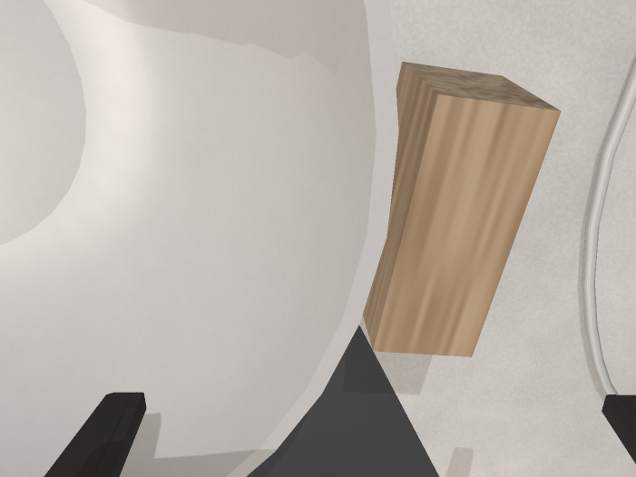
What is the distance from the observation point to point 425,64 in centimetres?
12.1

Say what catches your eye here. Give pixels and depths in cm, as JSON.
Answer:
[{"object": "block", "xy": [454, 206], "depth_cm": 10.7}]

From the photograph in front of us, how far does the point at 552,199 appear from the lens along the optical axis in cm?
14.0

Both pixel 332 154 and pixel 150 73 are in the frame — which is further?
pixel 150 73

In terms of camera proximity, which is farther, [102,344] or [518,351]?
[518,351]

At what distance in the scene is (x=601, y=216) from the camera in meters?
0.14

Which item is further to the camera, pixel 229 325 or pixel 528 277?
pixel 528 277

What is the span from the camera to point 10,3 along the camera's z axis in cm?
10.4

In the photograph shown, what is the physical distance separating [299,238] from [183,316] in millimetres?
38

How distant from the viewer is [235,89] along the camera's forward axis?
4.00 inches

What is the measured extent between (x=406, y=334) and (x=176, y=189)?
5.8cm

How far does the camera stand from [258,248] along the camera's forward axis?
109mm

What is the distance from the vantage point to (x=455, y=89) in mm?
102

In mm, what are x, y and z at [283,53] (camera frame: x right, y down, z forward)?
(-6, -30, 89)

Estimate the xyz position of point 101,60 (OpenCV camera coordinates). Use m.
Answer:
(-0.043, -0.035, 0.110)

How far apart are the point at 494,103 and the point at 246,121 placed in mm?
44

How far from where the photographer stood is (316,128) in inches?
3.53
